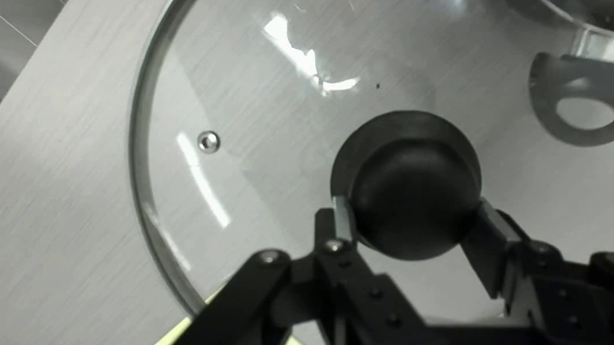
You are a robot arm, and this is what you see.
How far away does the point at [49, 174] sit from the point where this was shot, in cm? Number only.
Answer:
46.7
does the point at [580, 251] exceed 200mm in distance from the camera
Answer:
yes
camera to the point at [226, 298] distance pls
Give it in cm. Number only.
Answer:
10.3
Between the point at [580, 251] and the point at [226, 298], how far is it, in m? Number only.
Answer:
0.473
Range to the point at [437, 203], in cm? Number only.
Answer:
14.9
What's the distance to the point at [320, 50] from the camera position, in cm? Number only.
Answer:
39.1
